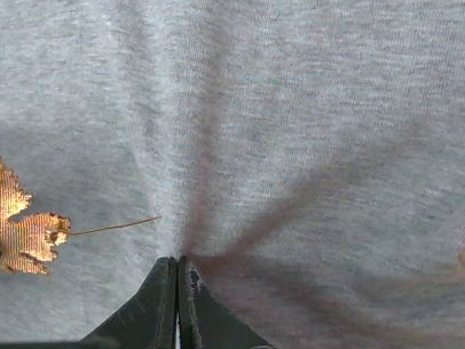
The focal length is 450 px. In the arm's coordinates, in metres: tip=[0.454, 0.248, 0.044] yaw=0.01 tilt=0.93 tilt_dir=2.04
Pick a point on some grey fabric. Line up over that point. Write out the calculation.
Grey fabric: at (317, 102)
Where the gripper would land: (206, 260)
Gap right in the image ~ 0.039 m
Gap up in the image ~ 0.054 m
Image right, in the arm's axes = (cos(yaw), sin(yaw)) = (cos(0.01), sin(0.01)) = (1.000, 0.010)
Image up, in the arm's axes = (-sin(yaw), cos(yaw)) = (-0.010, 1.000)
Move = gap right * image right + gap up * image up = 0.039 * (1.000, 0.010) + 0.054 * (-0.010, 1.000) = (0.038, 0.054) m
Goal = tip + move = (0.454, 0.248) + (0.038, 0.054) = (0.492, 0.302) m
Distance to move = sqrt(0.038**2 + 0.054**2) = 0.066 m
Lined up before moving (within 0.02 m)? 0.066 >= 0.02, so no
